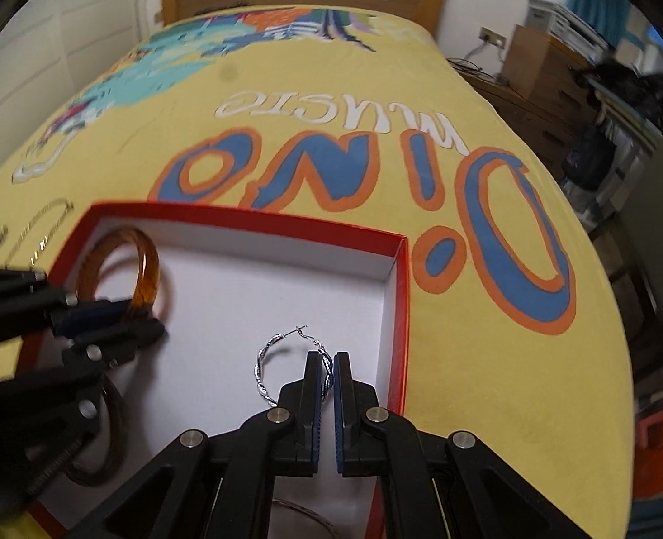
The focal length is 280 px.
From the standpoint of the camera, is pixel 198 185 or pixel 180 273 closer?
pixel 180 273

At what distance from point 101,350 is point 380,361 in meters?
0.13

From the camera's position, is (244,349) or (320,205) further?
(320,205)

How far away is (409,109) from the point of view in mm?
298

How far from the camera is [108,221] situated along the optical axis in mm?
137

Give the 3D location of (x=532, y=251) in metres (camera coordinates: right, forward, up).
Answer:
(0.158, 0.179, 0.017)

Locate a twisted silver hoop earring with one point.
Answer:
(267, 369)

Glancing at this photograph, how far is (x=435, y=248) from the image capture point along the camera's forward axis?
164 mm

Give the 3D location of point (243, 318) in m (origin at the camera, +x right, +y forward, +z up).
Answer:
(-0.045, 0.137, -0.025)

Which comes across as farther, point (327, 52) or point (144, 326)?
point (327, 52)

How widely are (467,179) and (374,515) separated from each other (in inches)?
9.63

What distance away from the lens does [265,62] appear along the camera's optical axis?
415 mm

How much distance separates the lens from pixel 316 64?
0.41 metres

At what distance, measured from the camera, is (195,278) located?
0.14 m

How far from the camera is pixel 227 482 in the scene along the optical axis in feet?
0.15

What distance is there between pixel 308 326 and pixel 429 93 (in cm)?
43.4

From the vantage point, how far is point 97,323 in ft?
0.32

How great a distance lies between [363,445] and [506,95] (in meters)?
1.52
